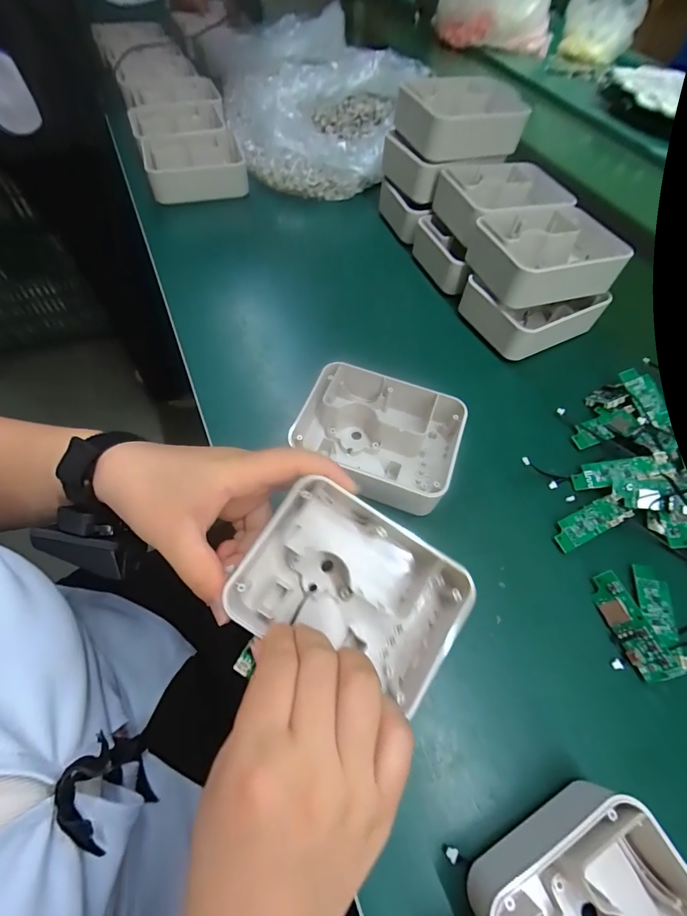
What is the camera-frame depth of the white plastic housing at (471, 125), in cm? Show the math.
Edge pixels: (394, 115), (530, 113)
Real span across the line of sight ≈ 15.5 cm
Apparent span = √((530 − 394)² + (115 − 113)²) = 136 px
Focal length ≈ 400 px
Distance = focal length × real span / apparent span = 400 × 15.5 / 136 = 45.6 cm
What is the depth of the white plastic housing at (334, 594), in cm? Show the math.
Edge pixels: (254, 542), (451, 649)
Real span across the line of sight ≈ 14.4 cm
Apparent span = √((451 − 254)² + (649 − 542)²) = 224 px
Distance = focal length × real span / apparent span = 400 × 14.4 / 224 = 25.7 cm
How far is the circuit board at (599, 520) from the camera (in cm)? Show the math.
Edge pixels: (559, 549), (630, 509)
Real span across the line of sight ≈ 6.5 cm
Apparent span = √((630 − 559)² + (549 − 509)²) = 81 px
Distance = focal length × real span / apparent span = 400 × 6.5 / 81 = 32.1 cm
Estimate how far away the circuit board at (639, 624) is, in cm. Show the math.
Edge pixels: (632, 566), (669, 680)
Real span across the line of sight ≈ 8.4 cm
Apparent span = √((669 − 632)² + (680 − 566)²) = 120 px
Distance = focal length × real span / apparent span = 400 × 8.4 / 120 = 28.0 cm
